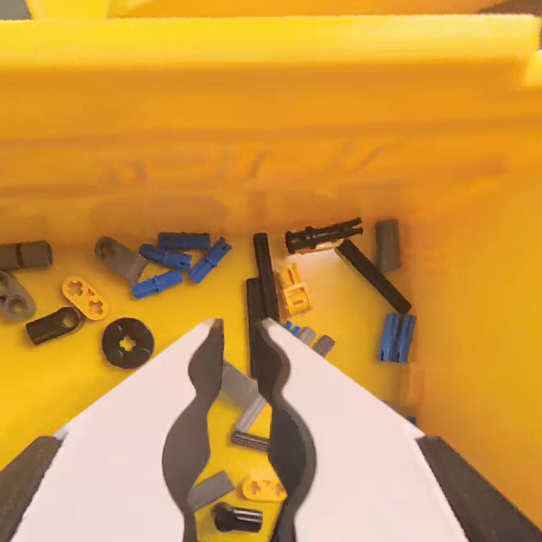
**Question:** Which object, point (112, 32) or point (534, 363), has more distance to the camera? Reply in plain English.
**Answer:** Point (534, 363), I'd say.

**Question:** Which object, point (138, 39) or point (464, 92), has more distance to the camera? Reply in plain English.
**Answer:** Point (464, 92), I'd say.

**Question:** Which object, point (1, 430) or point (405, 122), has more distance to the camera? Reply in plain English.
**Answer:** Point (1, 430), I'd say.

